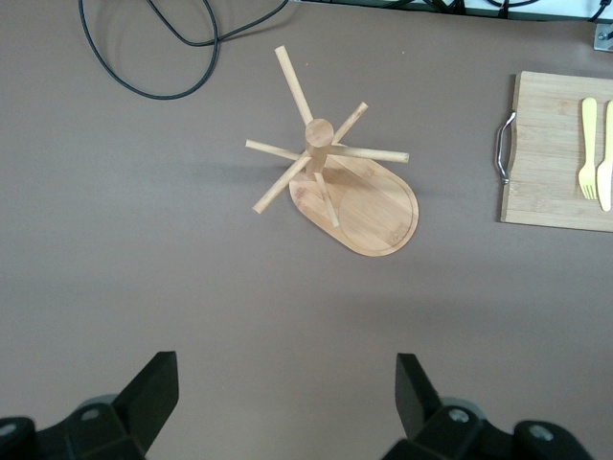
1. What depth would a depth sensor at the camera report for the surface at (504, 224)?
around 0.607 metres
2. Figure out the depth difference between the surface at (242, 147) and the closer surface at (292, 82)
around 0.267 metres
3. Estimate the distance between the camera and the surface at (598, 194).
around 0.588 metres
4. In three-dimensional space, how far apart are the surface at (242, 147) and the surface at (134, 310)?
around 0.321 metres
5. What's the z-distance of the surface at (134, 310) from the camera?
around 0.605 metres
